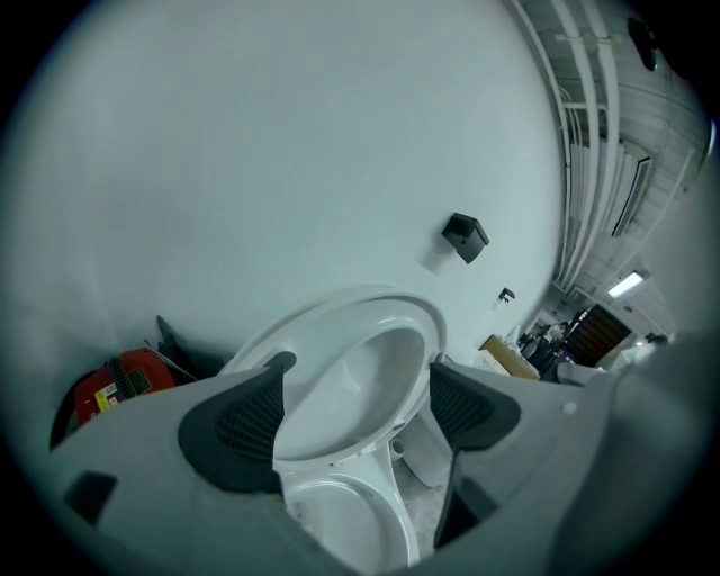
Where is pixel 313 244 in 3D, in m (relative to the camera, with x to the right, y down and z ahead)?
(-0.128, -0.109, 0.442)

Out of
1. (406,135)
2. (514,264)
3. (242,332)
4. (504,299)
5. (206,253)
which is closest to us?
(206,253)

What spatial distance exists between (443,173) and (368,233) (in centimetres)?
34.0

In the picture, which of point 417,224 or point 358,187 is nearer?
point 358,187

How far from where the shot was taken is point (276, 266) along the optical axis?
16.81 inches

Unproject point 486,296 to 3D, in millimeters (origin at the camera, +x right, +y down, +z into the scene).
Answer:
(964, 89, 1132)

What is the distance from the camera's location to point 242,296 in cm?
42.4

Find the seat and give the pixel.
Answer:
(361, 326)

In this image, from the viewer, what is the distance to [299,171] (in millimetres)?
337

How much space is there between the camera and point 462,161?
478mm

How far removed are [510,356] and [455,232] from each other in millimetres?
2108

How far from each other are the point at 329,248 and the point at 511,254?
1.321 m

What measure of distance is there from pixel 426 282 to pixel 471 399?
719 millimetres

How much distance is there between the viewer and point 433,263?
680 millimetres

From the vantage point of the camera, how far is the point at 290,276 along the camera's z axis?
0.458 m

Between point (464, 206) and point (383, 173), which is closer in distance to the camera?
point (383, 173)

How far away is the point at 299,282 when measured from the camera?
1.576ft

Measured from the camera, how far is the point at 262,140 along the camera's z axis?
268 millimetres
